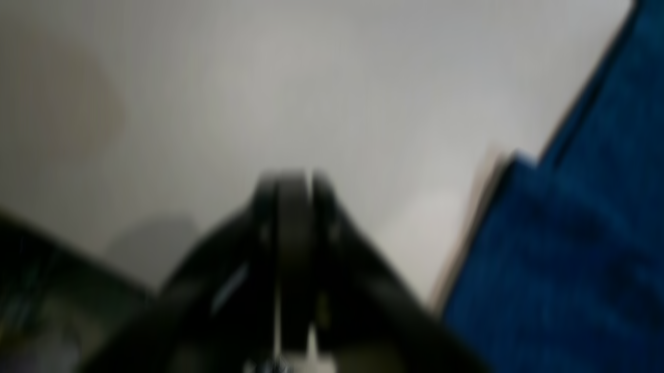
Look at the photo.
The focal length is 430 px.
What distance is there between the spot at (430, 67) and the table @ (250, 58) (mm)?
Around 79 mm.
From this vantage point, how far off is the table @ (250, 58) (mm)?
The table @ (250, 58) sits about 189 mm away.
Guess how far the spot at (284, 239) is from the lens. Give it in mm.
96 mm or so.
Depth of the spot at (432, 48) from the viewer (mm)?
Roughly 200 mm from the viewpoint.
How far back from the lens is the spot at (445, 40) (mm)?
The spot at (445, 40) sits about 201 mm away.
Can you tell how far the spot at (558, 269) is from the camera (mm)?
Looks like 192 mm.
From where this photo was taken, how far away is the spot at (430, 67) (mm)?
199 mm from the camera.
